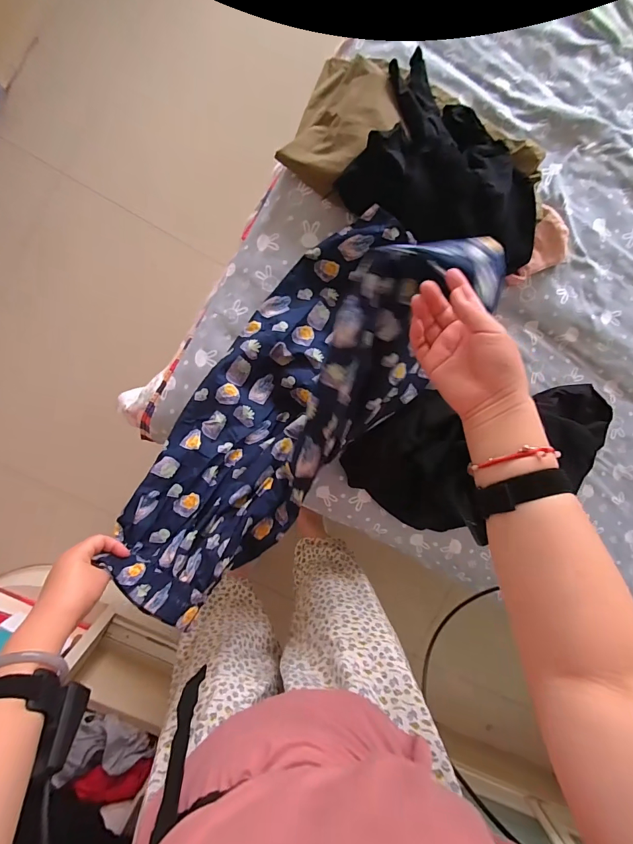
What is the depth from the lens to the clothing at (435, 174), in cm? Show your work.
Edges: (342, 171), (531, 256)
Physical size across the line of sight ≈ 34.1 cm
Size in pixels = sqrt((531 - 342)^2 + (256 - 171)^2) = 207 px
Focal length ≈ 380 px
Depth = focal length * physical size / size in pixels = 380 * 34.1 / 207 = 62.6 cm
